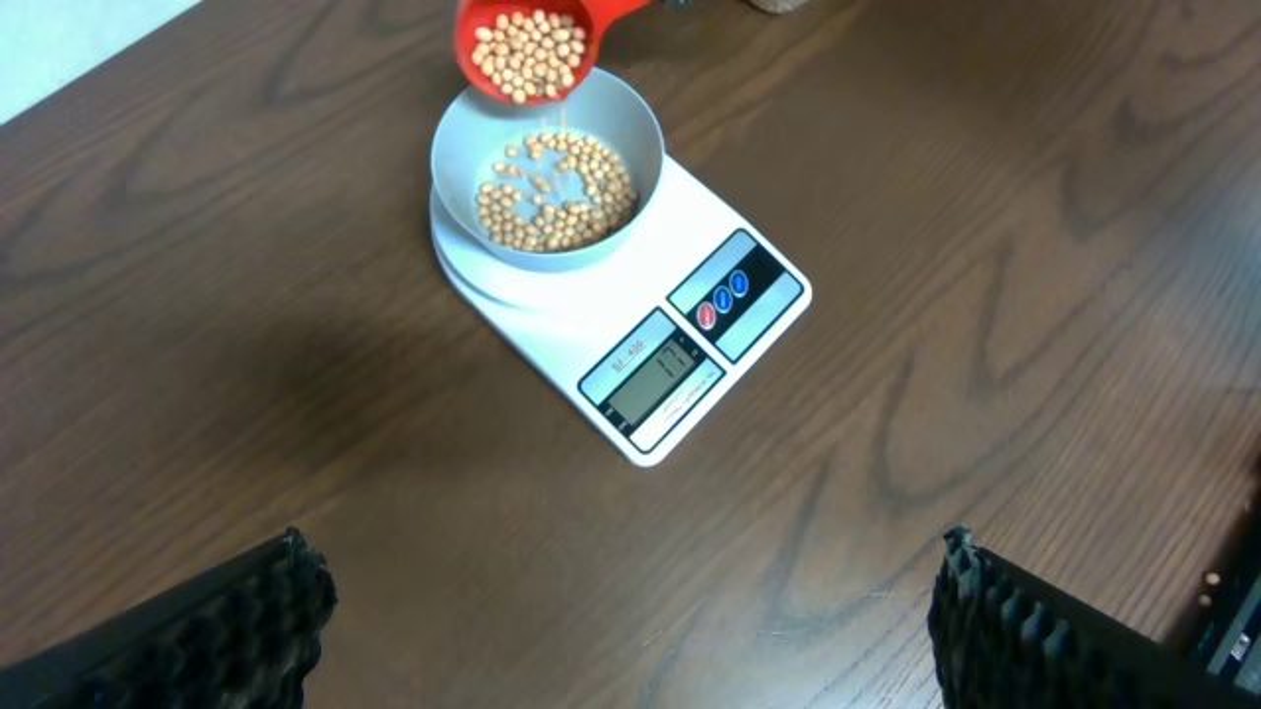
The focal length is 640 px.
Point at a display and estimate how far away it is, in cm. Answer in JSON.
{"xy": [672, 363], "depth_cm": 36.4}
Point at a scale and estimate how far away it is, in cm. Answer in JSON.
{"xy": [645, 325], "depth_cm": 36.7}
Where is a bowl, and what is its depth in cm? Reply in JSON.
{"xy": [601, 111], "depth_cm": 36.2}
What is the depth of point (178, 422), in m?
0.36
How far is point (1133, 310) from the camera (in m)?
0.41
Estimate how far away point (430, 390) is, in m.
0.37
